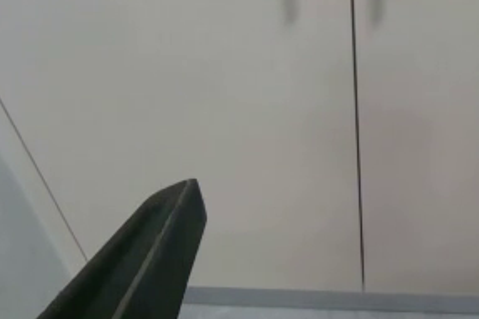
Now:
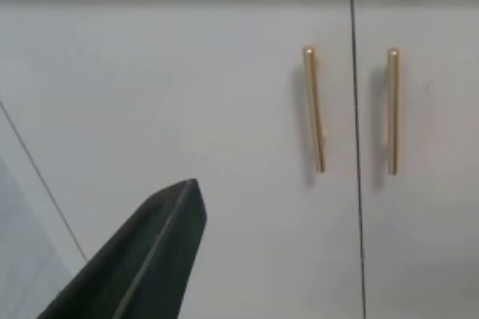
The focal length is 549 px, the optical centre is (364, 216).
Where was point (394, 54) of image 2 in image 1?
out of view
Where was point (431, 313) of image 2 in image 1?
[440, 212]
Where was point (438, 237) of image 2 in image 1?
[450, 99]
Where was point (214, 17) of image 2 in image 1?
out of view
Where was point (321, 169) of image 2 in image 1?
out of view
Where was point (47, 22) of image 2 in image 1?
out of view
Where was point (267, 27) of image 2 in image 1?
out of view
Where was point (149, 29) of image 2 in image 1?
out of view
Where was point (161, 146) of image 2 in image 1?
out of view
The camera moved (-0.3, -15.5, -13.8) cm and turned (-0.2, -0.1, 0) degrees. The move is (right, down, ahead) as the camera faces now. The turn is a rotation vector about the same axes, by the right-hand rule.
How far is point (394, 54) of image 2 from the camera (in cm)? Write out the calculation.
In image 1: out of view, so can't triangulate
Depth ≈ 51.2 cm
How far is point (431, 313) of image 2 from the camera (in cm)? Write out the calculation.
In image 1: (440, 212)
Lens distortion: small
Corrected for the turn = (440, 212) rotated by (0.2, 0.1, 0) degrees = (441, 210)
Parallax in y = 210 − 313 = -103 px
Pixels from centre = 210 − 216 = -6 px
Depth = (focal length × move down − pixels from centre × move ahead) / parallax = (549 × (-15.5) − (-6) × (-13.8)) / (-103) = (-8509.5 − 82.8) / (-103) = -8592.3 / (-103) = 83.4 cm
